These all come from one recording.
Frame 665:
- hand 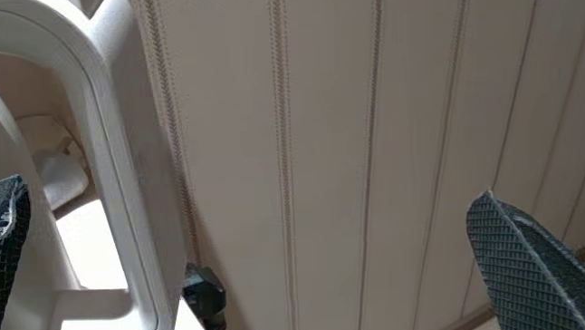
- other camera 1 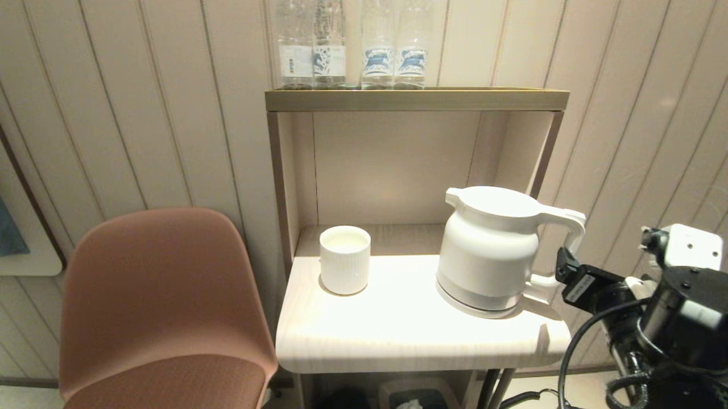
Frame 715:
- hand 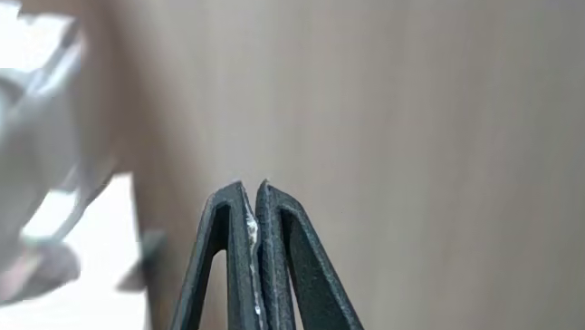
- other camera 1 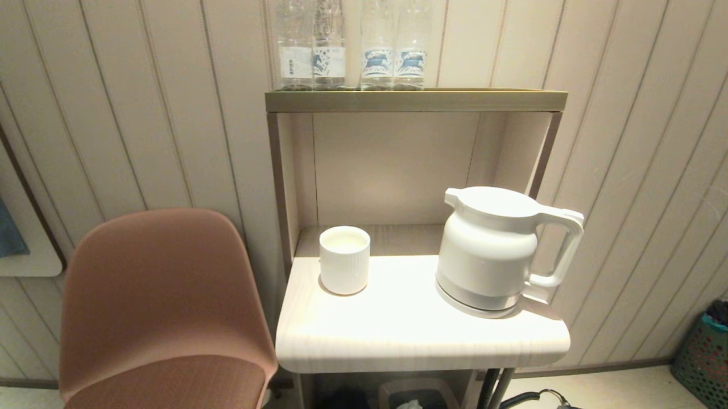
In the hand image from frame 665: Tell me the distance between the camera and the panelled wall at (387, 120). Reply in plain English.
That's 713 mm.
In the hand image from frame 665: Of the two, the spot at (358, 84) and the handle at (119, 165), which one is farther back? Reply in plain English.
The farther one is the spot at (358, 84).
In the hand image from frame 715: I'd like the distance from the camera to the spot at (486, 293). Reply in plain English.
Maybe 1045 mm.
